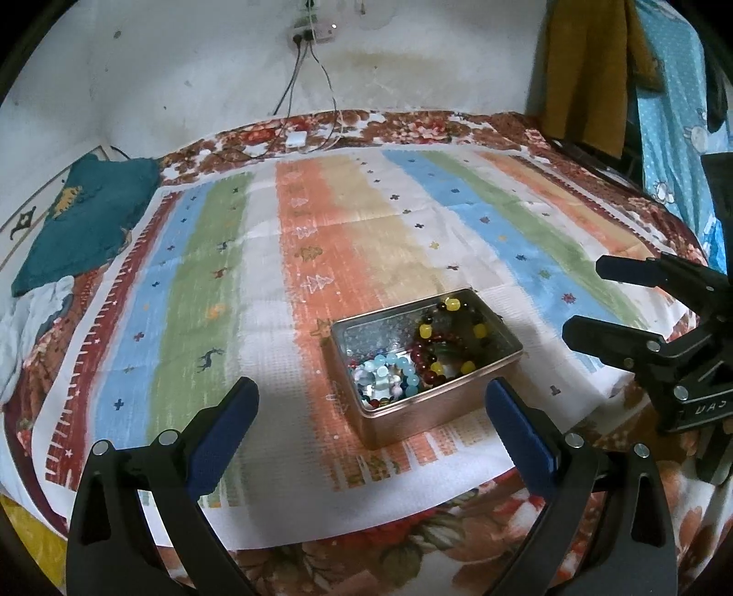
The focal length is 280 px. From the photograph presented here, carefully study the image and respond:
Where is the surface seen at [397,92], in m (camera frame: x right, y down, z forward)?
(0.111, -0.893, 0.949)

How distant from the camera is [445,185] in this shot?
60.2 cm

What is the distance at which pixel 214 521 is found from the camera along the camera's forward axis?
0.154 metres

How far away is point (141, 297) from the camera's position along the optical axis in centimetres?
34.6

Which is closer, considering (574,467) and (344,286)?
(574,467)

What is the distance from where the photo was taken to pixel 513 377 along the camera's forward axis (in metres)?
0.252

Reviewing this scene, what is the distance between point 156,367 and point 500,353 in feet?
1.233

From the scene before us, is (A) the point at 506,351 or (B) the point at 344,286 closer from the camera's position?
(A) the point at 506,351

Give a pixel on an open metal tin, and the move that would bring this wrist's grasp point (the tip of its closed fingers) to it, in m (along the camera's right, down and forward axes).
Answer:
(440, 403), offset (0.052, 0.040, 0.065)

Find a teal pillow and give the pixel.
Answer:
(87,206)

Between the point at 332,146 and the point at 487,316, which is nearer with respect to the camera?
the point at 487,316

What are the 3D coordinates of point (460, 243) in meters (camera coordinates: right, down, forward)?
(0.144, -0.096, 0.434)

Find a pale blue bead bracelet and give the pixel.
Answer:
(389,374)

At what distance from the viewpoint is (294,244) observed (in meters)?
0.434

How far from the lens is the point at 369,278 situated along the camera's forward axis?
376 millimetres

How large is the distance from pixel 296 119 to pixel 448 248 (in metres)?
0.908

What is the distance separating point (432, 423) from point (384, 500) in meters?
0.077

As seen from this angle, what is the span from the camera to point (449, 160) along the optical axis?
752 millimetres

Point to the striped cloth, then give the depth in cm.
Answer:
[366,220], 48.4 cm

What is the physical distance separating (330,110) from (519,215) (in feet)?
2.873

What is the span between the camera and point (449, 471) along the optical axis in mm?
199
